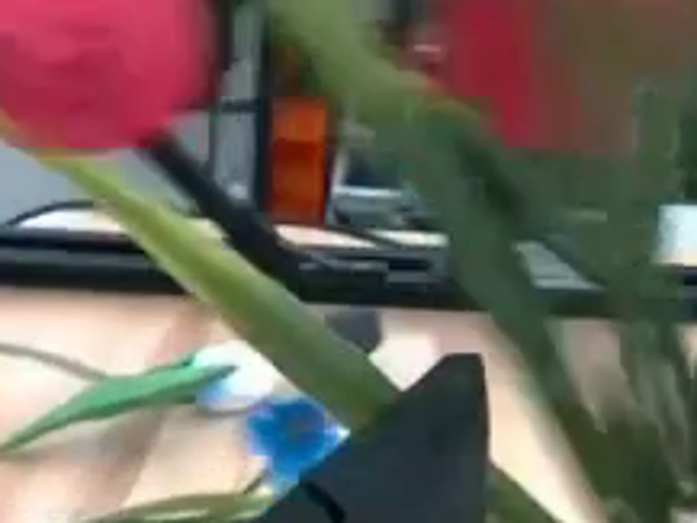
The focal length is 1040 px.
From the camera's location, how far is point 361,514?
71mm

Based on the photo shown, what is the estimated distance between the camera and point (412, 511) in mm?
71

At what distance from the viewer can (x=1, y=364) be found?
1.980 ft

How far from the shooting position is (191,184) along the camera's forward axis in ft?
2.29

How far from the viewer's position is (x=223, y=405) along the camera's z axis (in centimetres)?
56.1

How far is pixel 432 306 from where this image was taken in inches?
27.82
